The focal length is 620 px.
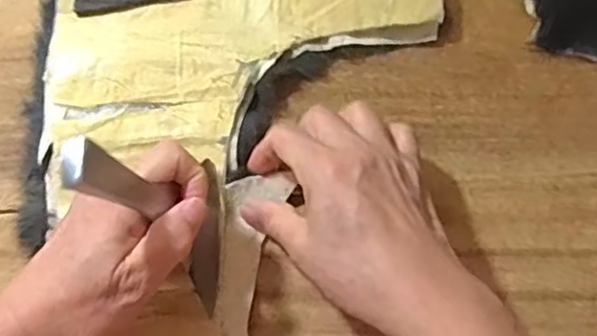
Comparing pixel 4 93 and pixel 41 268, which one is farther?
pixel 4 93

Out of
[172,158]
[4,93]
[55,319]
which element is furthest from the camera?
[4,93]

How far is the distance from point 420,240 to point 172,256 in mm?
123

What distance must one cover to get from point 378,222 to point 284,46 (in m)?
0.149

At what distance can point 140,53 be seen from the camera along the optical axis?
404mm

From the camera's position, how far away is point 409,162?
370mm

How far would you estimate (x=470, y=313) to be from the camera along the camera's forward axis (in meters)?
0.312

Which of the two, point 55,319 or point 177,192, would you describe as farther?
point 177,192

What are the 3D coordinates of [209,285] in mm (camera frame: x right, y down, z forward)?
(-53, 67, 366)

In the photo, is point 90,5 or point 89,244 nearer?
point 89,244

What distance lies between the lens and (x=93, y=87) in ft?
1.297

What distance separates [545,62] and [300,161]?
0.674 feet

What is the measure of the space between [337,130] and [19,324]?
0.659 feet

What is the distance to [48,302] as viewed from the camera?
0.305m

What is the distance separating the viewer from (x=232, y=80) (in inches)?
16.01

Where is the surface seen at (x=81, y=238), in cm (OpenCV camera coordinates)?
(-11.2, 3.7, 31.1)

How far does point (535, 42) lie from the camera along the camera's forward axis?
45.8 centimetres

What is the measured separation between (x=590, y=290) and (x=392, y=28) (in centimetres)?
19.8

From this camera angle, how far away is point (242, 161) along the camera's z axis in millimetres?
401

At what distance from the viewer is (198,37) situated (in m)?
0.413

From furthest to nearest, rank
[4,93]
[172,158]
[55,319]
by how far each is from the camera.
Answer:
[4,93], [172,158], [55,319]

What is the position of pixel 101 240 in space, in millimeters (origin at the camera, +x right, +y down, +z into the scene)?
(-99, 37, 306)

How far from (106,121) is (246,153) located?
94 mm
